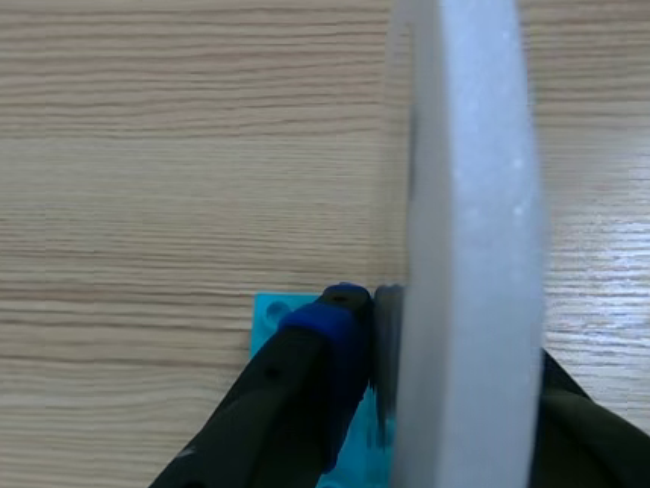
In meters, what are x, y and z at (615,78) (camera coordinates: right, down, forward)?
(0.106, -0.060, 0.217)

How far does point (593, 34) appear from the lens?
22.5cm

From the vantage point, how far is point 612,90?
215 mm

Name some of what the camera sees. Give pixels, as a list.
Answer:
- white foam leaf disc (458,138)

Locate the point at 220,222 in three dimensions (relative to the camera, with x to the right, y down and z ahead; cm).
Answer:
(-3.7, -0.8, 21.6)

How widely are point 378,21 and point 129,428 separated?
0.178 metres

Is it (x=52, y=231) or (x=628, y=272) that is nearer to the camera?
(x=628, y=272)

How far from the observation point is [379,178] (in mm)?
215

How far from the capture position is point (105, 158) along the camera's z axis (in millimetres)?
235

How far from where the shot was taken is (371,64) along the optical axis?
0.769 feet

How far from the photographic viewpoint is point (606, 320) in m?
0.183

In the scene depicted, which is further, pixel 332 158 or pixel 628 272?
pixel 332 158

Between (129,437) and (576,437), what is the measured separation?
14.5 cm

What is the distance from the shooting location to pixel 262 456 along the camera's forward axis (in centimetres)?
9.1

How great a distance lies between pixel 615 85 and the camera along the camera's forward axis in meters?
0.215

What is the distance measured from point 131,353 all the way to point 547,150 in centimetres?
16.0

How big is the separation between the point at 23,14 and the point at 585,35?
0.239 metres

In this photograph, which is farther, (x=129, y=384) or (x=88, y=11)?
(x=88, y=11)
